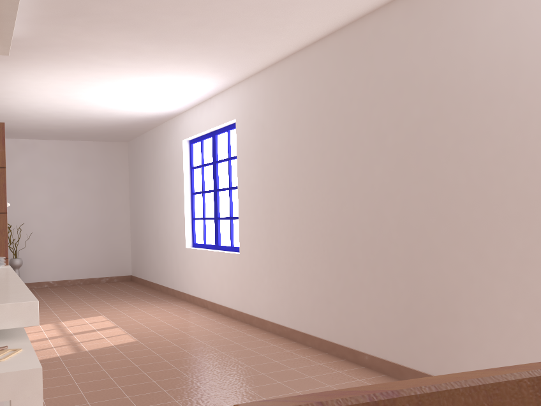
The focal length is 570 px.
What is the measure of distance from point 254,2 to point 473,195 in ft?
6.04

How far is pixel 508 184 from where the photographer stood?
2.98 meters

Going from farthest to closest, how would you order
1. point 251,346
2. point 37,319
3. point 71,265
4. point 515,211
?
point 71,265 > point 251,346 > point 515,211 > point 37,319

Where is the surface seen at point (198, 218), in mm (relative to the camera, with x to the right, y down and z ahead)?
(-944, 204, 7343)

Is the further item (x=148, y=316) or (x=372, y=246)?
(x=148, y=316)

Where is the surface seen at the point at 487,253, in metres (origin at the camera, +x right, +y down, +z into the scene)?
(1.18, 0.27, 3.11)

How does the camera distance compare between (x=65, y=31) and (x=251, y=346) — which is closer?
(x=65, y=31)

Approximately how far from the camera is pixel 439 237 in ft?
11.2

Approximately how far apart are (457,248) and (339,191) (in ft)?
4.07

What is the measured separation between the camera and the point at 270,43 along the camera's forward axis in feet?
15.0

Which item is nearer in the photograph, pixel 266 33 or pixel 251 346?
pixel 266 33

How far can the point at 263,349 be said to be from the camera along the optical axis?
15.3 ft

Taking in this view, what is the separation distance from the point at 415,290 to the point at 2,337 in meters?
2.42

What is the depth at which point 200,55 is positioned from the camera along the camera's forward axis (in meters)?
4.85

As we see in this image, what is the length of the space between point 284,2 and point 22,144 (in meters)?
7.06

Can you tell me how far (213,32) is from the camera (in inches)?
168

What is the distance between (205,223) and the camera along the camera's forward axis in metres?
7.17

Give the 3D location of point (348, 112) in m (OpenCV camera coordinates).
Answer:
(0.58, -0.67, 4.22)

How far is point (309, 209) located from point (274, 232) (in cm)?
65

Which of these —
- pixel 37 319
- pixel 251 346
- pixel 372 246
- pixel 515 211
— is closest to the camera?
pixel 37 319

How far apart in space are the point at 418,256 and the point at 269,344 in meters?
1.81

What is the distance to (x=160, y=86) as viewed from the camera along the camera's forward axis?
5.95 metres

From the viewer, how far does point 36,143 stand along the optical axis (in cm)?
947
